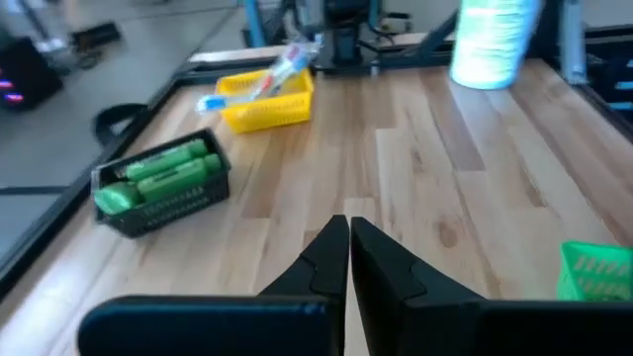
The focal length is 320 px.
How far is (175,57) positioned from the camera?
10.985 feet

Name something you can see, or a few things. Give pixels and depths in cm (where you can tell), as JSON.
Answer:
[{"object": "yellow tray", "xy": [267, 109], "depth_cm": 49.7}, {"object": "black tray", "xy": [174, 202], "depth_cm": 37.2}, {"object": "bright green little bottles", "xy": [179, 181], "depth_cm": 38.5}, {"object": "long clear-wrapped sticks", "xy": [263, 80]}]

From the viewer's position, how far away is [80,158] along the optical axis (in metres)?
2.160

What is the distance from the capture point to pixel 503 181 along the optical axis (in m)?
0.380

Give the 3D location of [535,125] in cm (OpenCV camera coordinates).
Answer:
(30.9, -8.0, 45.1)

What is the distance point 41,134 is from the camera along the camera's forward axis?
97.85 inches

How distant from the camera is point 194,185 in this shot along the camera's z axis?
0.370m

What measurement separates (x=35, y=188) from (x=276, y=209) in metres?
2.335

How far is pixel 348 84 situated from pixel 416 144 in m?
0.223

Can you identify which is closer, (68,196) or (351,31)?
(68,196)

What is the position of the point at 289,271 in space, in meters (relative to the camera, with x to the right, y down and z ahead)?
(-0.006, 0.019, 0.068)

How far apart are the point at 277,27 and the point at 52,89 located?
2.421 meters

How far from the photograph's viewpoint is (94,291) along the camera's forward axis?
1.105ft

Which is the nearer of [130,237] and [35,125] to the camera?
[130,237]

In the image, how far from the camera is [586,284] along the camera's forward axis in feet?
0.850

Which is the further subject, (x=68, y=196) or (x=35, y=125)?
(x=35, y=125)

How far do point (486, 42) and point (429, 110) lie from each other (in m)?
0.129

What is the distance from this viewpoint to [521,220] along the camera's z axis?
33.6 centimetres
